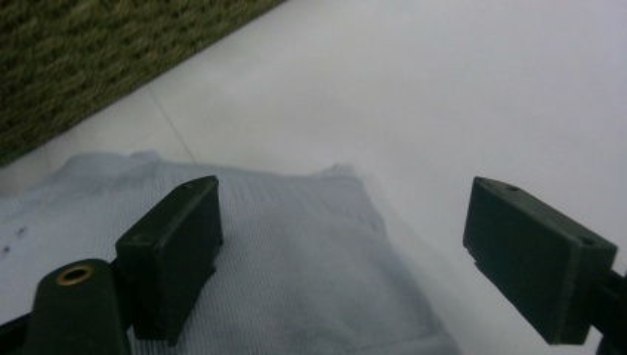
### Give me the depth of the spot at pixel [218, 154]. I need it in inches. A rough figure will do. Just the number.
8

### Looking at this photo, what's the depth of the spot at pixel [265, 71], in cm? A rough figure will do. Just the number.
25

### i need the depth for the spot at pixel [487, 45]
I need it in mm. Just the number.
213

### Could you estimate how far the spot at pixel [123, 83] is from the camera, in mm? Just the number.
262

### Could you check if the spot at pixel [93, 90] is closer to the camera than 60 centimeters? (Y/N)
Y

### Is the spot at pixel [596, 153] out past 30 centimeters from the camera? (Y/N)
N

